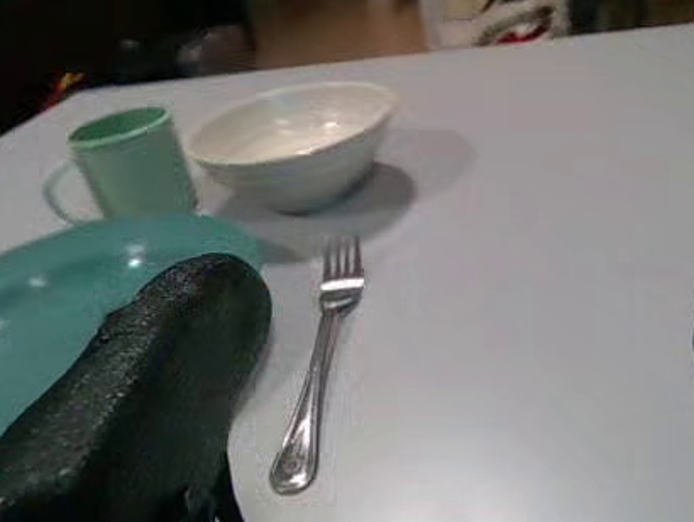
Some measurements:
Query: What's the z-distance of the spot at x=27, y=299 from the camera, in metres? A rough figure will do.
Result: ~0.48 m
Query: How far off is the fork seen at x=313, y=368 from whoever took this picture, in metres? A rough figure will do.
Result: ~0.37 m
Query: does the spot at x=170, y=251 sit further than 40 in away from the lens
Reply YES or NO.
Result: NO
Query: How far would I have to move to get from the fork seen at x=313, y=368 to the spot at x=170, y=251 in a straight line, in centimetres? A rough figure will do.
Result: ~16 cm
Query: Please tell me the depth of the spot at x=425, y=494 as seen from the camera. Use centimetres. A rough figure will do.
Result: ~29 cm
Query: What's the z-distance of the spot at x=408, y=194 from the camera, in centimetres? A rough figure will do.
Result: ~52 cm
